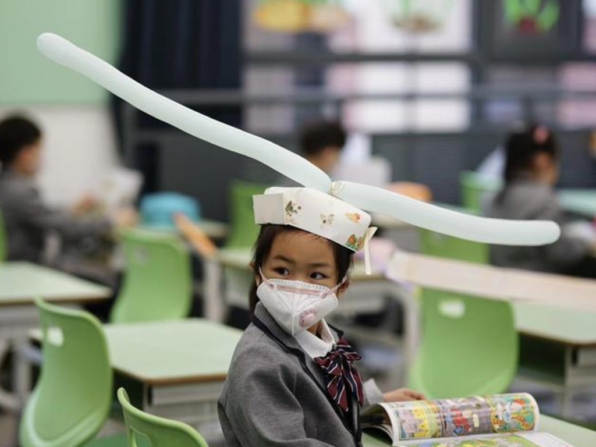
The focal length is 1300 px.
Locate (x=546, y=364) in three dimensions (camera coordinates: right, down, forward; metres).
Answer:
(0.76, 0.43, 3.97)

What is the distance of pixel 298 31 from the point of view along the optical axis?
28.4 feet

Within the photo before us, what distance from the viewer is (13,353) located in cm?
544

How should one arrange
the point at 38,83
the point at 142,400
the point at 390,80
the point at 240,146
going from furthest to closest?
the point at 390,80, the point at 38,83, the point at 142,400, the point at 240,146

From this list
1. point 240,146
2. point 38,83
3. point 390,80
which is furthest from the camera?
point 390,80

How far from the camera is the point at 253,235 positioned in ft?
20.1

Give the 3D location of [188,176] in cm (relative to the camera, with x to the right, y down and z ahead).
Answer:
(-65, -28, 769)

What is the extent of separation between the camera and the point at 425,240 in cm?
491

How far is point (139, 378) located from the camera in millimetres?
3035

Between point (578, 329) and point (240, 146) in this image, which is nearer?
point (240, 146)

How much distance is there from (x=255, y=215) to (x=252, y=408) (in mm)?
361

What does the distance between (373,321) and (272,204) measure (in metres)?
4.47

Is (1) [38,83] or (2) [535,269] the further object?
(1) [38,83]

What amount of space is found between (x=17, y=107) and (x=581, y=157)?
3.74 metres

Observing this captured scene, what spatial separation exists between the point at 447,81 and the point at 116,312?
17.2 feet

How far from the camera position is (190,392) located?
309 centimetres

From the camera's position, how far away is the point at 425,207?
2.25 m

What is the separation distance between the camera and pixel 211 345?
3.45m

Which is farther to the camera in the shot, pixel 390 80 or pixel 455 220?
pixel 390 80

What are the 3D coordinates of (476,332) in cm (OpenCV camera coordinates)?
(50, 31, 365)

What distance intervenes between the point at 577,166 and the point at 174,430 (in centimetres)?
715

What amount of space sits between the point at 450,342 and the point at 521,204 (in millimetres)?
1567

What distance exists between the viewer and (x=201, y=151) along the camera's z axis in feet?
25.2
